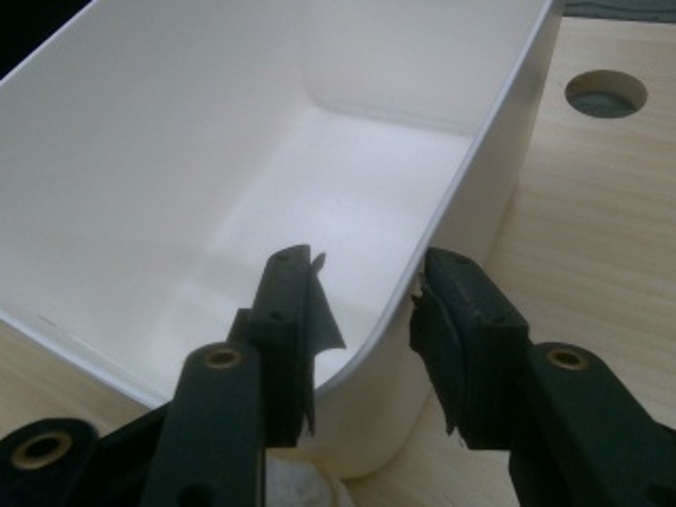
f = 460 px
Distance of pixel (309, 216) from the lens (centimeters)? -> 29.3 cm.
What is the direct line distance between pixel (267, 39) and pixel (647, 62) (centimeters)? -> 26.2 cm.
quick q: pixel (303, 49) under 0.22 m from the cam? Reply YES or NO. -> NO.
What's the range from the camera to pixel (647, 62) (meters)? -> 0.322 m.
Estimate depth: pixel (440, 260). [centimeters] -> 9.3 cm.
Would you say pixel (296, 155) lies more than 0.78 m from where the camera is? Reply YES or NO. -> NO.
